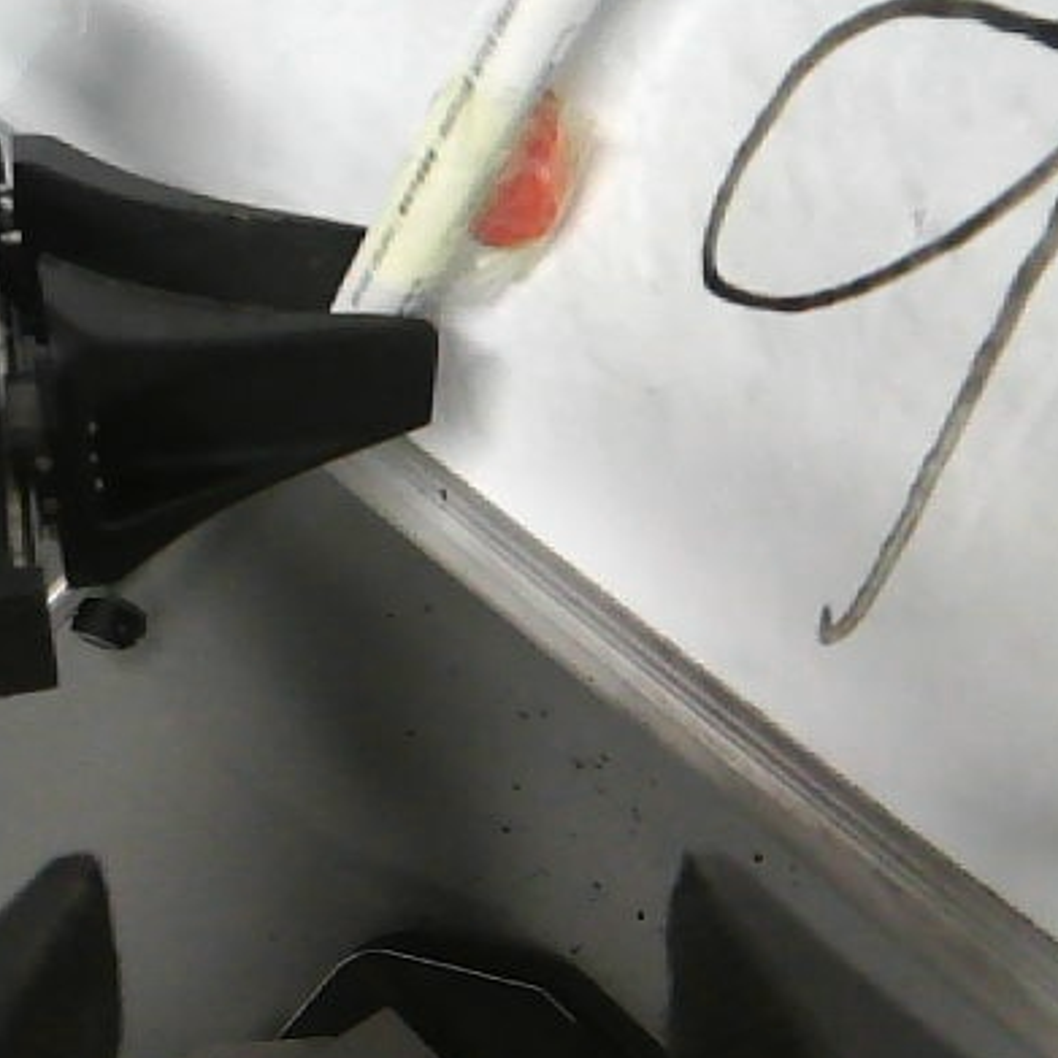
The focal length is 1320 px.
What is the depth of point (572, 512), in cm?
26.3
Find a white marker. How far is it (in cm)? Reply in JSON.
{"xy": [539, 9], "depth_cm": 21.6}
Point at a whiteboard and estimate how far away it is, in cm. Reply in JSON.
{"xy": [1035, 696], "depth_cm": 20.7}
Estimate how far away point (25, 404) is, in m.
0.207
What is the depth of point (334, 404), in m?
0.233
